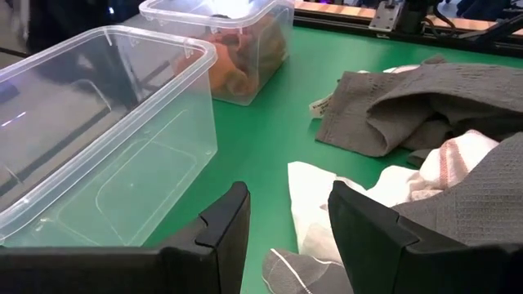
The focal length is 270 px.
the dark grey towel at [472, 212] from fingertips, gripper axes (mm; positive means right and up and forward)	(+131, -46, +56)
